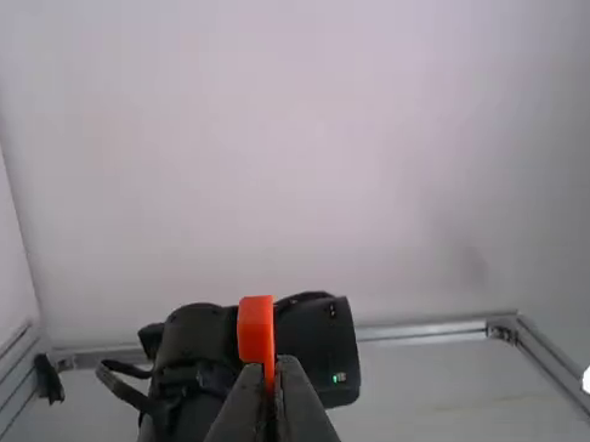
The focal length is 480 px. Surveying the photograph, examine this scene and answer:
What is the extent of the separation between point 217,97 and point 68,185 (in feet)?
1.119

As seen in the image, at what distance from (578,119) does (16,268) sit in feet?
3.676

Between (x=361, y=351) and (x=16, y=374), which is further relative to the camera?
(x=361, y=351)

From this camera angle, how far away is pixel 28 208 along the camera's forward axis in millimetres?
911

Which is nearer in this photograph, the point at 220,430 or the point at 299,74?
the point at 220,430

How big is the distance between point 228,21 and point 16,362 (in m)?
0.725

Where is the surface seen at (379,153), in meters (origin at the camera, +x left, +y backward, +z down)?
(-0.160, -0.916, -0.129)

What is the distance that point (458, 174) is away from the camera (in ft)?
3.070

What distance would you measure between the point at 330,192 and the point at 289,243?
13.2 cm

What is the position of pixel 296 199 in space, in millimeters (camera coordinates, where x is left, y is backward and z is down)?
(-3, -933, -42)

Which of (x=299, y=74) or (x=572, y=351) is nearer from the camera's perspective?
(x=299, y=74)

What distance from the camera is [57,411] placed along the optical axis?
967mm

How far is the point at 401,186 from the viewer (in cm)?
93.6

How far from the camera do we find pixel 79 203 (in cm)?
91.2

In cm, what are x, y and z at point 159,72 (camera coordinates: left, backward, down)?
(24.8, -85.1, -27.3)

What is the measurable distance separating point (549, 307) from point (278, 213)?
614 millimetres

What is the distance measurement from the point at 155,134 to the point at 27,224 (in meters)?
0.325

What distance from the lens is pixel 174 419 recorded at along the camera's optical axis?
24.1cm

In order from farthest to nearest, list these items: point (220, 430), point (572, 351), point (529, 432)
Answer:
point (572, 351), point (529, 432), point (220, 430)

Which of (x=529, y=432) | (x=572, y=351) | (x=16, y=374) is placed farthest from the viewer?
(x=572, y=351)

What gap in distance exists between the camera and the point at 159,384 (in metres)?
0.257

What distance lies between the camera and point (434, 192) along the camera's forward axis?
94.4 cm

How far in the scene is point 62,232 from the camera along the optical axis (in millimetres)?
927
